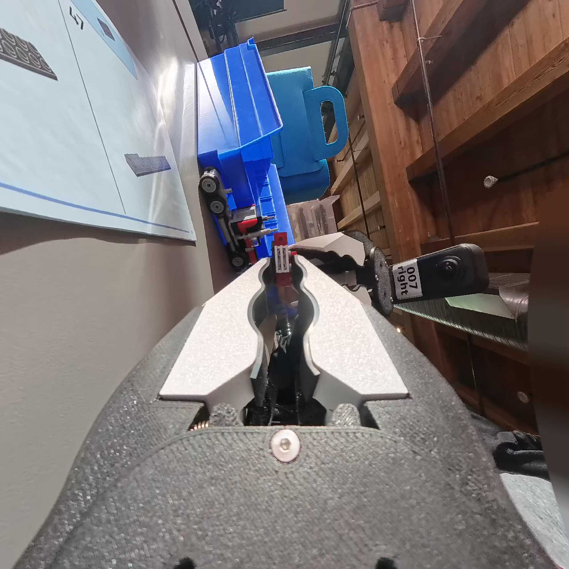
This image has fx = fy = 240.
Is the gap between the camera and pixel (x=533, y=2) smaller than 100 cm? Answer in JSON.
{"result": false}
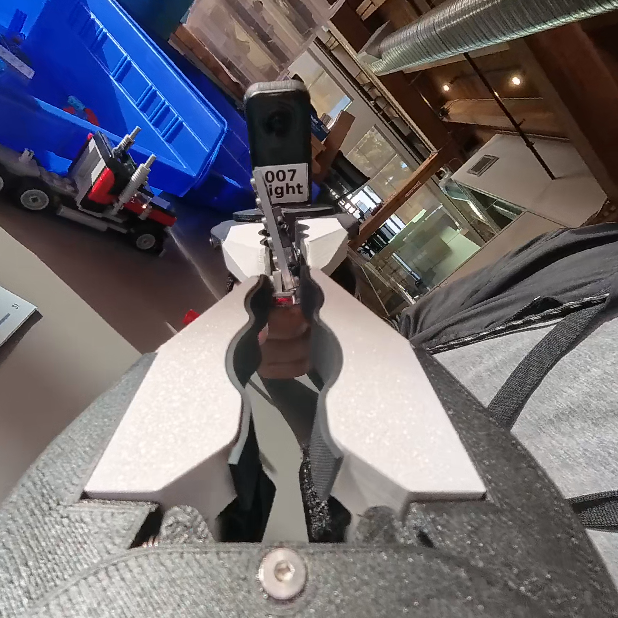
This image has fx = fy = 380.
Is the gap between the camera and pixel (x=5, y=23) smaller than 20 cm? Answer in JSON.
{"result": false}
